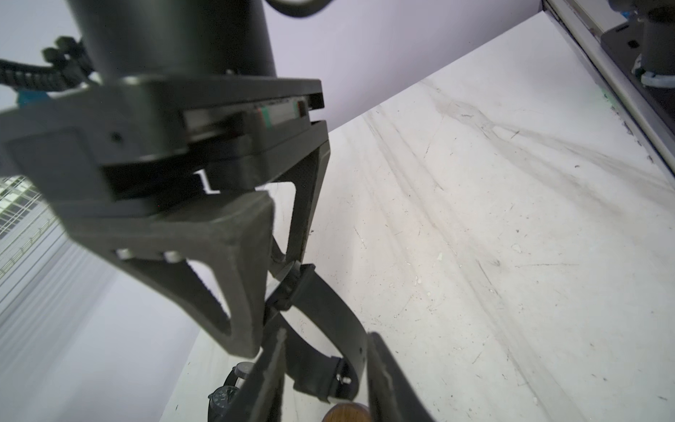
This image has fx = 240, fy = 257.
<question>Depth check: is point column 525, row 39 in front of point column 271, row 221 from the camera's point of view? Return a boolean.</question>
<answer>false</answer>
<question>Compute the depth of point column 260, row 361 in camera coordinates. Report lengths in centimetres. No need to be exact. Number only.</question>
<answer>8</answer>
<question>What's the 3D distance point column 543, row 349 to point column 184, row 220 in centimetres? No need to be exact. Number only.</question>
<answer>26</answer>
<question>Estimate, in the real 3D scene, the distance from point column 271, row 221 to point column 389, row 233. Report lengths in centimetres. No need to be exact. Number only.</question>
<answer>30</answer>
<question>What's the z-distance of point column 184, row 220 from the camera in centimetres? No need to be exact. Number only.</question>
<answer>6</answer>
